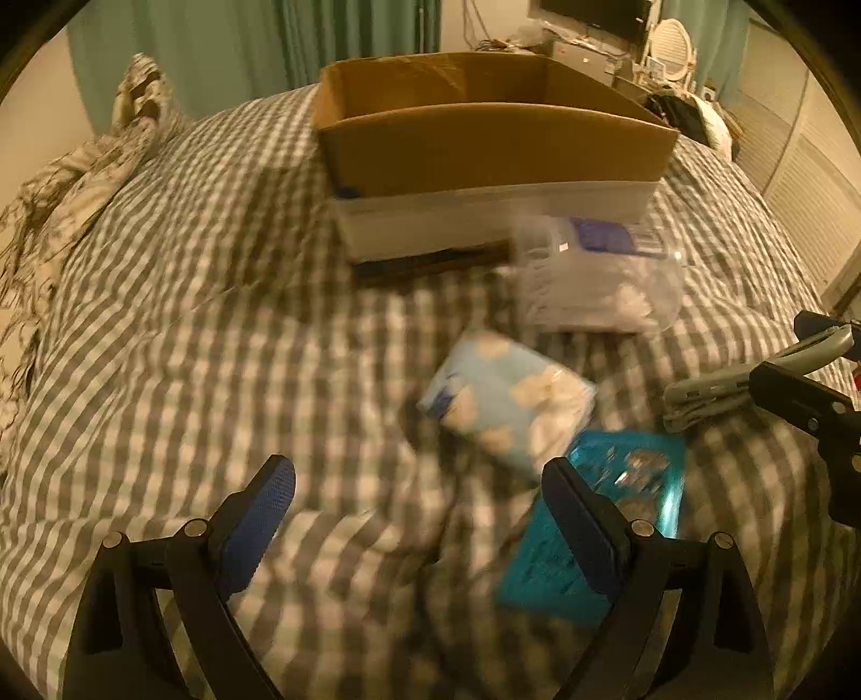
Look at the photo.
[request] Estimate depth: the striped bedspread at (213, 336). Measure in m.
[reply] 0.173 metres.
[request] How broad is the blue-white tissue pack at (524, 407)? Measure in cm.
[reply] 4.7 centimetres.
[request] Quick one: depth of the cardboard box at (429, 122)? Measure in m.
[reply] 0.107 metres.
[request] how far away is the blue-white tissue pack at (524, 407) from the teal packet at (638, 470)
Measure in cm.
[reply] 6.2 centimetres.
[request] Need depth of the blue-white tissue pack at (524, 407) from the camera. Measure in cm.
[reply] 13.2 centimetres.
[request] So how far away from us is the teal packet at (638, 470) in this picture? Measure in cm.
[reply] 11.8 centimetres.
